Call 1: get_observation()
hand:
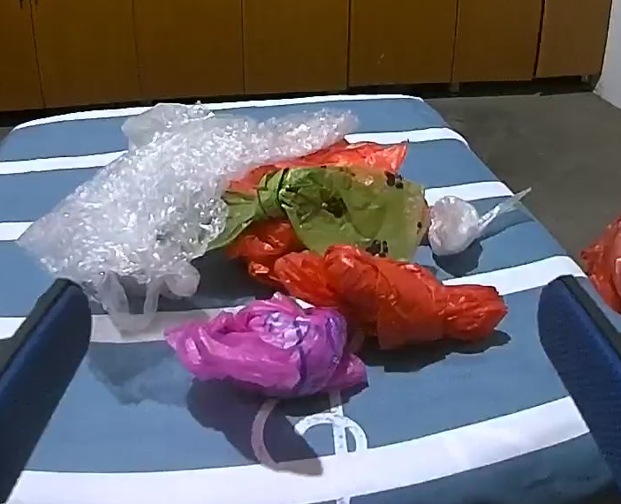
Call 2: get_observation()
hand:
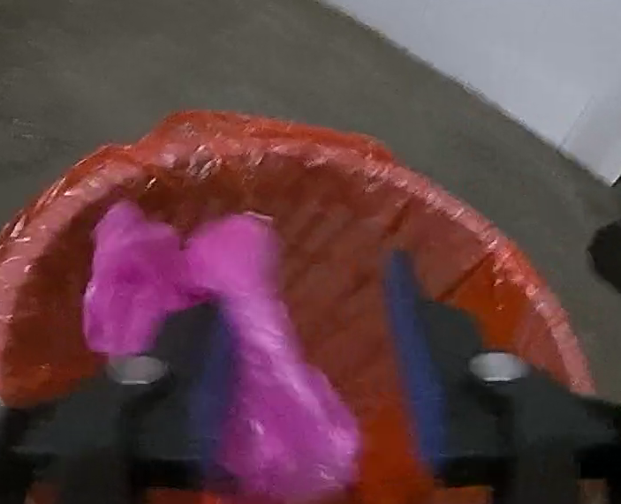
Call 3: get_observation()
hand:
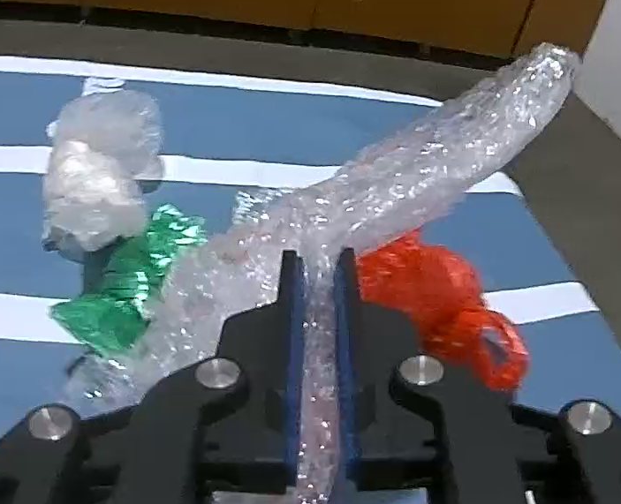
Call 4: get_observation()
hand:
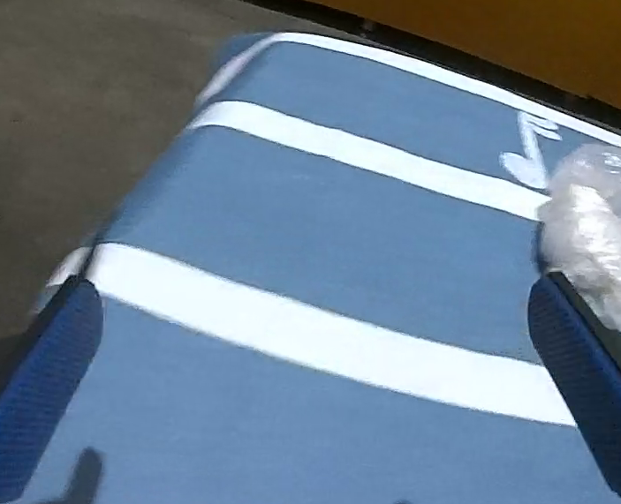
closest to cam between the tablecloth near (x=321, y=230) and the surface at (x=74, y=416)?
surface at (x=74, y=416)

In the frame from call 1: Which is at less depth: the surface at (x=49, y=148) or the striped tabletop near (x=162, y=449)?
striped tabletop near (x=162, y=449)

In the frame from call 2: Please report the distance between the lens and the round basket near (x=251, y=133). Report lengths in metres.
0.291

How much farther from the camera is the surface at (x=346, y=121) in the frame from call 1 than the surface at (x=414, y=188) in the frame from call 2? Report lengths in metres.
0.142

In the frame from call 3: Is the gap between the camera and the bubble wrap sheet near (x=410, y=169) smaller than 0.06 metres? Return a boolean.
False

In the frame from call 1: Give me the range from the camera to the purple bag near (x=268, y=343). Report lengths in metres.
0.282

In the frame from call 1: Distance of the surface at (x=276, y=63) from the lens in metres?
1.823

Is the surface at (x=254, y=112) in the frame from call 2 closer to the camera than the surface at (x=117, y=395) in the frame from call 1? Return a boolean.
False

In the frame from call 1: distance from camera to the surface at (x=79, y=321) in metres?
0.109

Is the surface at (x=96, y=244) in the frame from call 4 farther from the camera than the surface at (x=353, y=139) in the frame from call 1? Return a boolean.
False

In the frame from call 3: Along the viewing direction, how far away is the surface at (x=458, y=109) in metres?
0.139

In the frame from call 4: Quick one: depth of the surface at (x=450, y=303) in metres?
0.237

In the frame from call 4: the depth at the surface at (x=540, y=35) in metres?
1.420

